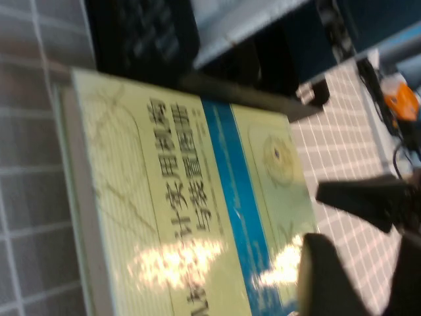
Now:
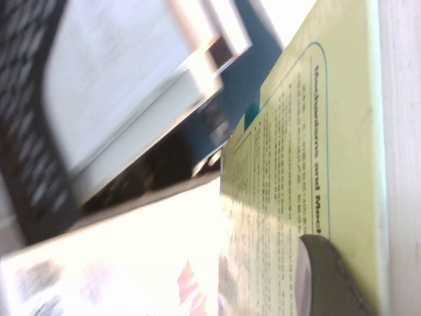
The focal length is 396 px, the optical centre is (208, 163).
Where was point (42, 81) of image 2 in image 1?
out of view
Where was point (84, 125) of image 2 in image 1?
out of view
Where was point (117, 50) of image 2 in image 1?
out of view
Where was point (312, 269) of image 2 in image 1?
on the gripper
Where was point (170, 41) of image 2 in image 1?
out of view
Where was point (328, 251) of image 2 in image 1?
on the gripper
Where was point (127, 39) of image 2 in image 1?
out of view
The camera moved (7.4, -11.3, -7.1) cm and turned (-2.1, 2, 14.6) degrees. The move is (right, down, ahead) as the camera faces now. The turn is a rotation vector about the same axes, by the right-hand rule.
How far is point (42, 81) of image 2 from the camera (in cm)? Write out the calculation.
In image 1: out of view, so can't triangulate
Depth ≈ 34.4 cm
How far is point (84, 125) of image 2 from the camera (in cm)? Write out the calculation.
In image 1: out of view, so can't triangulate
Depth ≈ 32.5 cm
